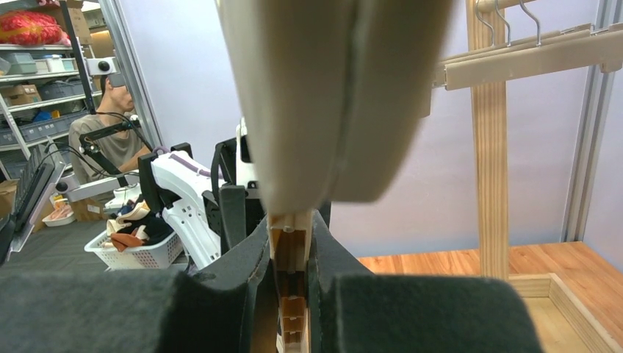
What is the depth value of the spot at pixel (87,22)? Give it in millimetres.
~3742 mm.
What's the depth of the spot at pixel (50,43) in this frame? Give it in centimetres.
~374.3 cm.
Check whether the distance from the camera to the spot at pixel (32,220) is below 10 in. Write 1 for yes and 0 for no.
0
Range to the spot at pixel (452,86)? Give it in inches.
~13.9 in.
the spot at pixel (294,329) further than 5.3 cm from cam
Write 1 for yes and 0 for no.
1
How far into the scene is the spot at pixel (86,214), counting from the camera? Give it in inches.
~131.4 in.
